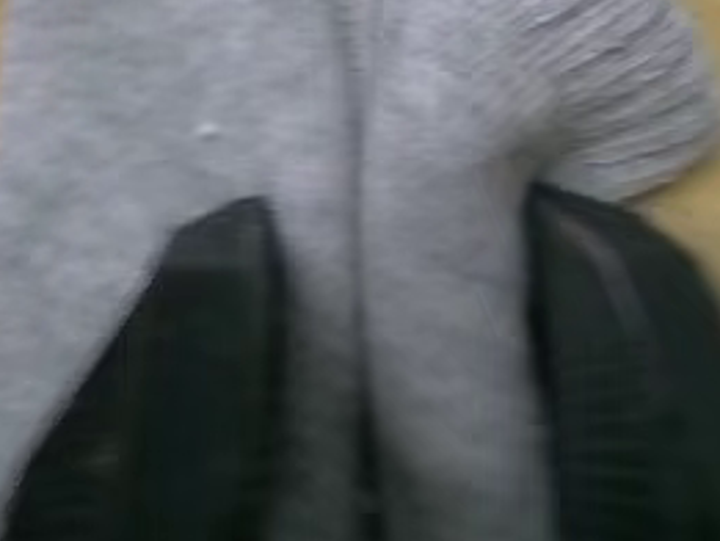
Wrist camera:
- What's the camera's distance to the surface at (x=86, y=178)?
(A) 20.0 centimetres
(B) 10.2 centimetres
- B
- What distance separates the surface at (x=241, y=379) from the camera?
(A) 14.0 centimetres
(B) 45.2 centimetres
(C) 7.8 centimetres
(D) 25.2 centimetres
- C
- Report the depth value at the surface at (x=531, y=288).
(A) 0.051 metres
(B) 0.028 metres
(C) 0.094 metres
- C
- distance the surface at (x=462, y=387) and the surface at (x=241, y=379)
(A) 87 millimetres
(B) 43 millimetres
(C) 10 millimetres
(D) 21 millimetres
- D
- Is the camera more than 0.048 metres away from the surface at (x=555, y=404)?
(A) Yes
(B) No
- A
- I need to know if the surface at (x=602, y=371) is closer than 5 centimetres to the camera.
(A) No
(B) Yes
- A
